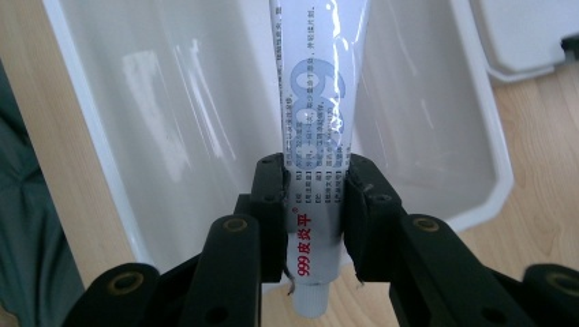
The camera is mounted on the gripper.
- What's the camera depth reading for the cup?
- Not in frame
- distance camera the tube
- Roughly 3.3 inches
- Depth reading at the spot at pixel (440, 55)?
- Roughly 10.1 inches
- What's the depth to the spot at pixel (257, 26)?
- Roughly 10.0 inches
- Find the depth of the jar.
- Not found
